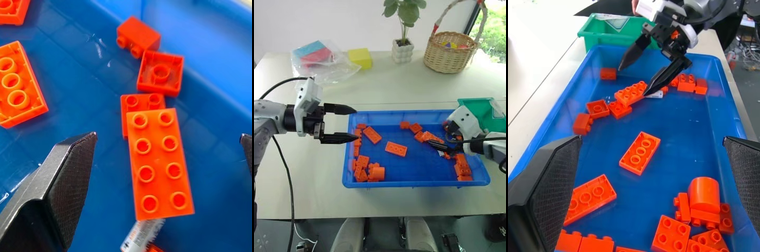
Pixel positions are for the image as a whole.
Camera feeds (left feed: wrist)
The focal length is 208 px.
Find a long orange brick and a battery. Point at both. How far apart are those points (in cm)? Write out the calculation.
Long orange brick: at (157, 163), depth ≈ 11.8 cm
Battery: at (142, 235), depth ≈ 11.7 cm
Offset in the image plane ≈ 4.2 cm
Depth offset = 11.8 - 11.7 = 0.1 cm
Straight-line distance = √(offset in the image plane² + depth offset²) = √(4.2² + 0.1²) = 4.2 cm
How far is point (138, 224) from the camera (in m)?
0.120
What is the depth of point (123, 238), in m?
0.126
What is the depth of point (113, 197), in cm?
13.4
